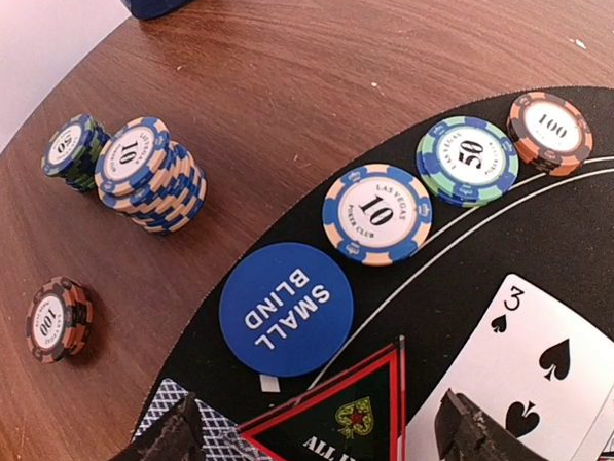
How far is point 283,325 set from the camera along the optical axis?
0.383ft

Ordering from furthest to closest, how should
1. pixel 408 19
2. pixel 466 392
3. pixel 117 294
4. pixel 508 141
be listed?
pixel 408 19
pixel 117 294
pixel 508 141
pixel 466 392

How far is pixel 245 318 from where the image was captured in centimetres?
12.1

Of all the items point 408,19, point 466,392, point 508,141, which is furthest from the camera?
point 408,19

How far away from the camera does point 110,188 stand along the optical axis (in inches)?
5.09

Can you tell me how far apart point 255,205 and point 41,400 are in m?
0.154

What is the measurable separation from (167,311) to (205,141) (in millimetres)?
86

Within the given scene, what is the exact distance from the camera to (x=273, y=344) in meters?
0.115

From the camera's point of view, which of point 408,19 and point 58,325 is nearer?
point 58,325

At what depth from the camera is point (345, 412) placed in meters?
0.102

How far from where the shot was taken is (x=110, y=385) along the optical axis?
127 millimetres

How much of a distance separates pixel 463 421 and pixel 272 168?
4.83 inches

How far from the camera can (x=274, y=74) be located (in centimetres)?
17.8

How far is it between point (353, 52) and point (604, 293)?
16.8cm

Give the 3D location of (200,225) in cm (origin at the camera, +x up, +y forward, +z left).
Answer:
(0.2, 14.9, 4.7)

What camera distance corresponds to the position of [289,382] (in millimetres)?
112

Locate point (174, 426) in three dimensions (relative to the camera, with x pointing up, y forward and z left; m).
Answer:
(-0.049, 0.074, 0.034)

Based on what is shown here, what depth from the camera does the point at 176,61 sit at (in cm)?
20.8

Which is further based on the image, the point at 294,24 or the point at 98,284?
the point at 294,24

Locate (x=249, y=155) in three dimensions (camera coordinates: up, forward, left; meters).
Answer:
(0.034, 0.158, 0.027)

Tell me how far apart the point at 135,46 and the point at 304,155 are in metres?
0.202

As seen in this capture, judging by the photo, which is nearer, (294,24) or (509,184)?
(509,184)

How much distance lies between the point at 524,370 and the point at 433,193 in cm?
7.3
